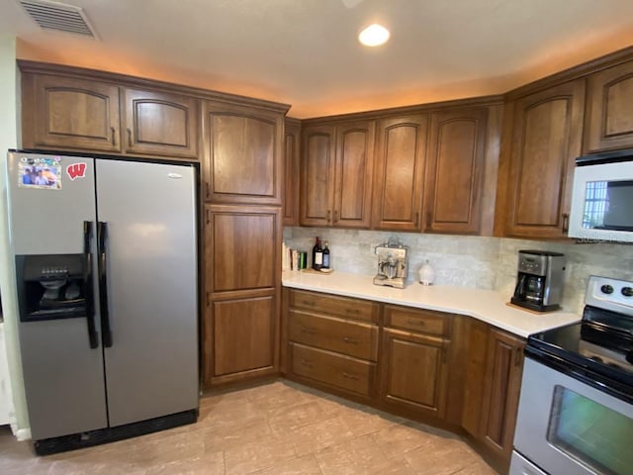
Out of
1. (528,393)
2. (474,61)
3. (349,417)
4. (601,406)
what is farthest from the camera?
(349,417)

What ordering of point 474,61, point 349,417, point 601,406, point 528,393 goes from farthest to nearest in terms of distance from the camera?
point 349,417 > point 474,61 > point 528,393 > point 601,406

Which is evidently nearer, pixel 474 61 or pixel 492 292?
pixel 474 61

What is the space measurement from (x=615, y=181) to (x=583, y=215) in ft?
0.66

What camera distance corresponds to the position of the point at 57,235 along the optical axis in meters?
1.66

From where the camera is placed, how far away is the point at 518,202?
6.34 ft

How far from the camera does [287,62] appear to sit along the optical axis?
1.94 metres

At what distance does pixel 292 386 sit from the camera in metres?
2.56

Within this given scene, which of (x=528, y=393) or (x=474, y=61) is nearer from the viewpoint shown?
(x=528, y=393)

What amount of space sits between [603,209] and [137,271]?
261 cm

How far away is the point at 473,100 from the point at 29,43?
286cm

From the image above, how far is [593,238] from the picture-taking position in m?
1.49

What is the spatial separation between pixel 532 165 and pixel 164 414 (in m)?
2.93

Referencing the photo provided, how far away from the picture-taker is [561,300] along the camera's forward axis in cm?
194

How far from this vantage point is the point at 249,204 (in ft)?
7.52

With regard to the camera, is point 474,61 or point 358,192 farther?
point 358,192

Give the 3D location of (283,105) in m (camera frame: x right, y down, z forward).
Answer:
(-0.26, -1.04, 2.30)

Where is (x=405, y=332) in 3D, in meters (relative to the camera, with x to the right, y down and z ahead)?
(0.63, 0.68, 2.08)

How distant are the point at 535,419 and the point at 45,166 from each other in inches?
115

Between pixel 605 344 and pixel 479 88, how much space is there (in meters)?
1.83

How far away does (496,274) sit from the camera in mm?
2361

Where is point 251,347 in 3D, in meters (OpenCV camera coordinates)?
(-0.53, 0.91, 2.41)

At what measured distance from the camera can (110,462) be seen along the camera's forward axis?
175cm
